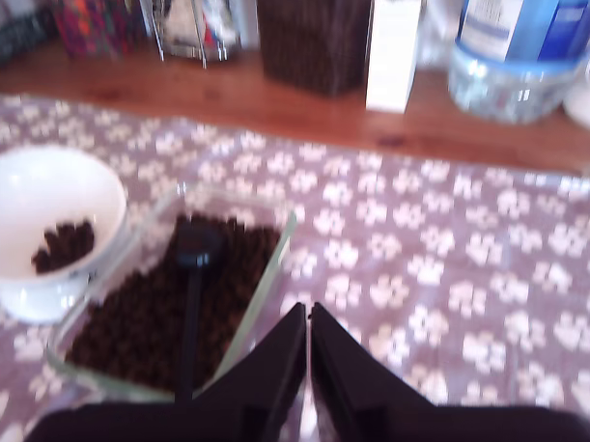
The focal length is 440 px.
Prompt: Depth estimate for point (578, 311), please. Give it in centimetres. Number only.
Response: 35.2

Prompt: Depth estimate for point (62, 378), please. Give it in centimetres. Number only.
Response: 32.1

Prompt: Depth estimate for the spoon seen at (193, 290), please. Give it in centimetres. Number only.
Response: 31.4

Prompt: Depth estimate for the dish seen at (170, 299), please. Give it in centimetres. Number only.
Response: 32.6

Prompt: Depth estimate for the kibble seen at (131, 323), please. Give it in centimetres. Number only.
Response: 29.9

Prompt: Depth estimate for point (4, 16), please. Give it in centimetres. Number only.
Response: 69.7

